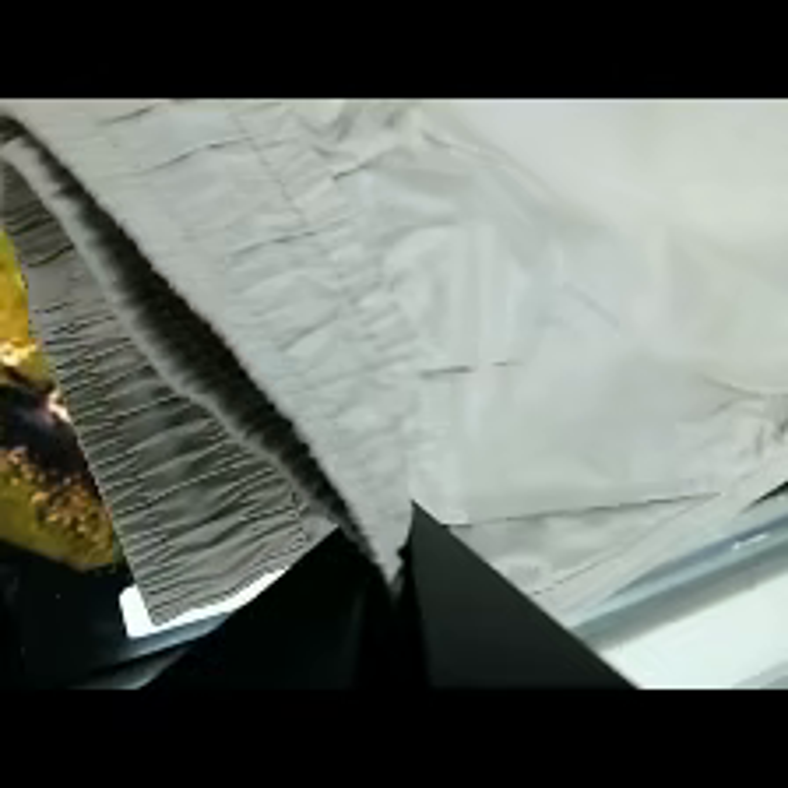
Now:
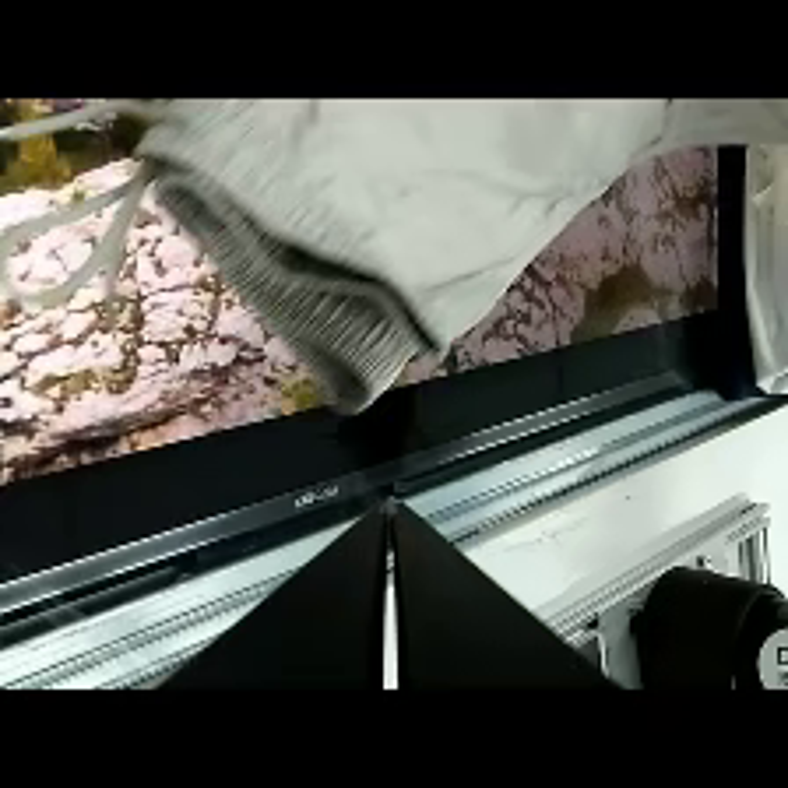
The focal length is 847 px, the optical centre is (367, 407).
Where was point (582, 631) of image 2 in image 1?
out of view
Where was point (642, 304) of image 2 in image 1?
out of view
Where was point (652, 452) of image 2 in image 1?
out of view
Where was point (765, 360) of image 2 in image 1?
out of view
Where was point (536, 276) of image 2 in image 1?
out of view
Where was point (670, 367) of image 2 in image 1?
out of view
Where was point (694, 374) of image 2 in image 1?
out of view
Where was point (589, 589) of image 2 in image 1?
out of view
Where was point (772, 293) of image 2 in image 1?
out of view
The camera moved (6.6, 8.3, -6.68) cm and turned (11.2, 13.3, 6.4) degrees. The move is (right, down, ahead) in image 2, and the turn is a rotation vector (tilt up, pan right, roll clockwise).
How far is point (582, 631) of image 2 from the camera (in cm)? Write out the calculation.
Same point in image 1: out of view, so can't triangulate
Estimated depth ≈ 60.5 cm
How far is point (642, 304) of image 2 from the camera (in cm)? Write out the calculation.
Same point in image 1: out of view, so can't triangulate
Estimated depth ≈ 62.1 cm
